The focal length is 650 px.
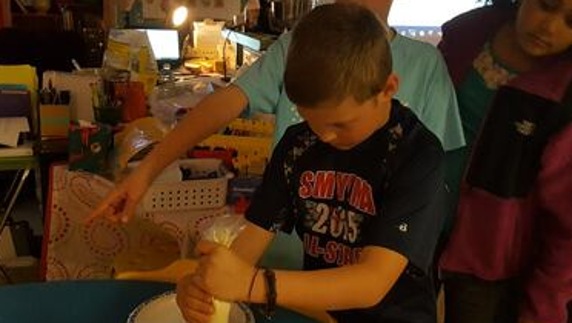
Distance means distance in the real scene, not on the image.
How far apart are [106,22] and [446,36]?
9.53ft

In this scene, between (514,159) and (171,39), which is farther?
(171,39)

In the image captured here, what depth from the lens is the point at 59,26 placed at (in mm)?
4198

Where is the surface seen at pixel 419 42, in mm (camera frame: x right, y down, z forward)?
(330, -296, 1591)

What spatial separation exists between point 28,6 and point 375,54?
12.1ft

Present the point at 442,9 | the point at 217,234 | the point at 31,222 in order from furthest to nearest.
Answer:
1. the point at 442,9
2. the point at 31,222
3. the point at 217,234

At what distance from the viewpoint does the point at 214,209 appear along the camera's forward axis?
227 centimetres

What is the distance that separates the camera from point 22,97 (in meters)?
2.60

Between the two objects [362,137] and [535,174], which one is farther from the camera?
[535,174]

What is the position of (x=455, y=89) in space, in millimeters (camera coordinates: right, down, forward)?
(451, -190, 1700)

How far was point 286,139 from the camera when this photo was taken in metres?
1.37

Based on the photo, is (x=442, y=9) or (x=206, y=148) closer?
(x=206, y=148)

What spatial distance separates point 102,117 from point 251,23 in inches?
37.7

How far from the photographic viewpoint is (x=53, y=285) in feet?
4.51

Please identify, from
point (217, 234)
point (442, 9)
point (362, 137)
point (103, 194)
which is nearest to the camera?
point (217, 234)

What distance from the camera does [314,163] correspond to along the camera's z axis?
1314 mm

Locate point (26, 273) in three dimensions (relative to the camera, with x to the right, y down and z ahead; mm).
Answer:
(-1100, 473, 2783)

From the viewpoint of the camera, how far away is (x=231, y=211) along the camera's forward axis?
2.24 m

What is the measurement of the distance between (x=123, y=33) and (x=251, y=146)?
138 cm

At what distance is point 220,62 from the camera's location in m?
3.79

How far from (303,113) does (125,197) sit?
48 centimetres

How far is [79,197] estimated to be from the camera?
2334 mm

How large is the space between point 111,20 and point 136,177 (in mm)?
3023
